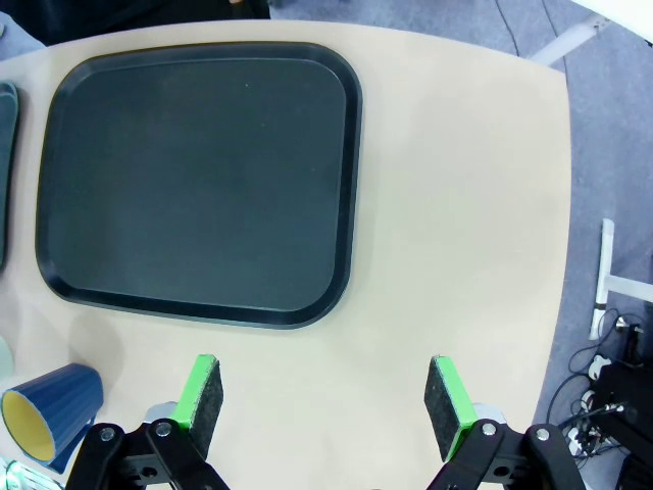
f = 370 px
the surface at [486, 44] depth from viewpoint: 111.3 cm.
the surface at [614, 445] distance from the surface at [586, 206]: 131.2 cm.
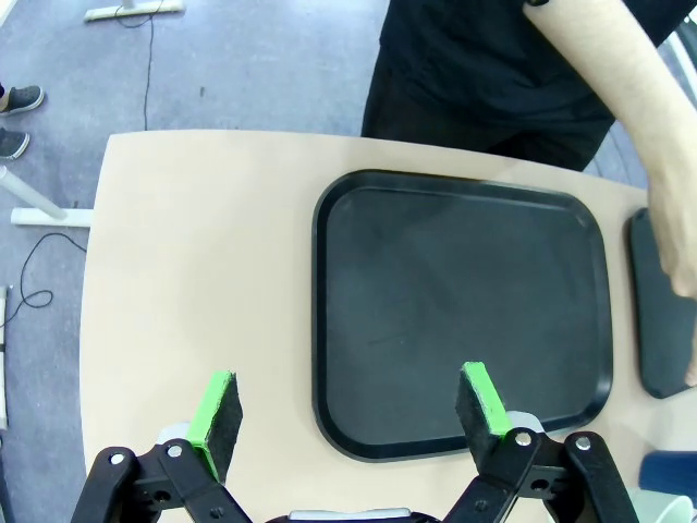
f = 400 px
the surface at [344, 50] depth from viewpoint: 144.2 cm.
the surface at [344, 50] distance from the surface at [533, 199]: 133.1 cm.
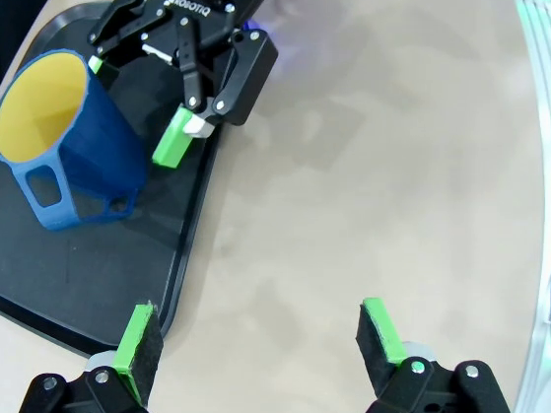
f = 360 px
the surface at [201, 20] depth from viewpoint: 21.1 cm.
the surface at [265, 149] distance from the surface at [34, 356]: 28.1 cm.
